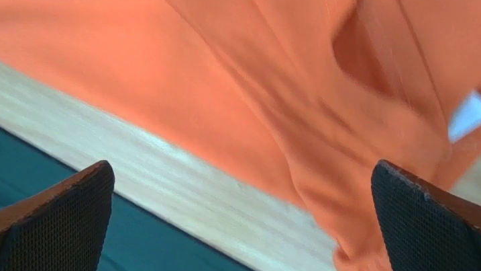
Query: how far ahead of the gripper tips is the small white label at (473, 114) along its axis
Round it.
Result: 0.05 metres
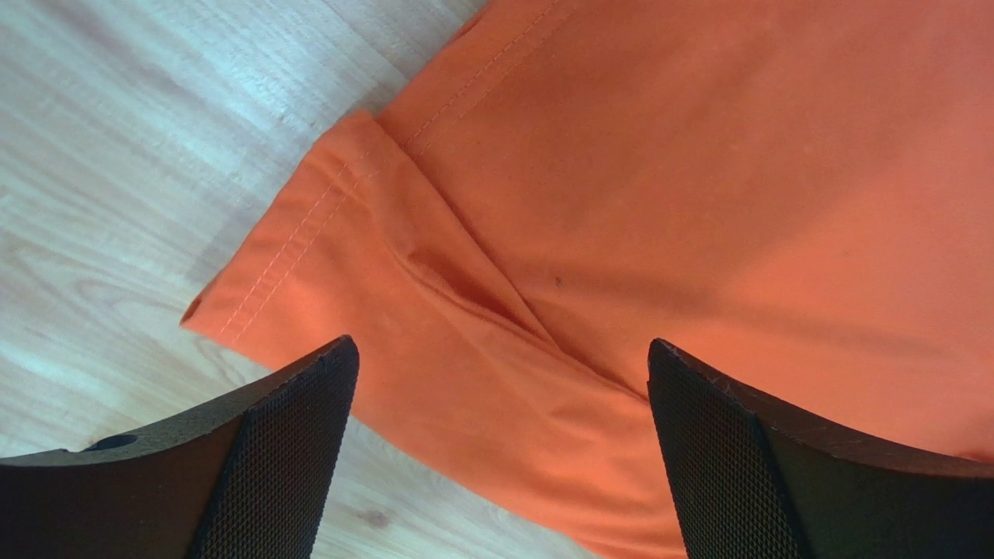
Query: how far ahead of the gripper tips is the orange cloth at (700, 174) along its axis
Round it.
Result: 0.07 metres
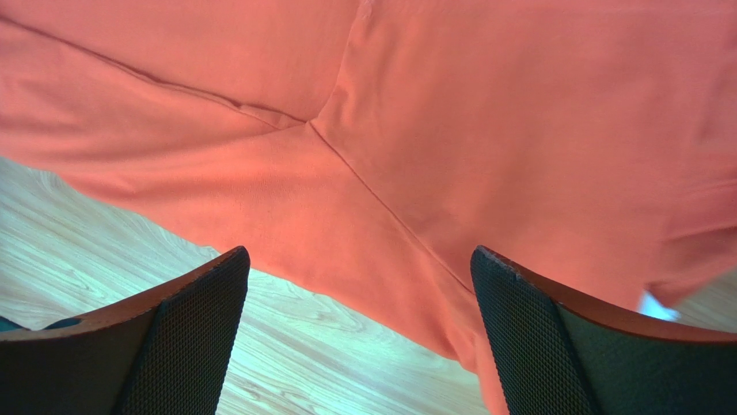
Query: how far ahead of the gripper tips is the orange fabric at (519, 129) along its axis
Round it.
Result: 0.07 metres
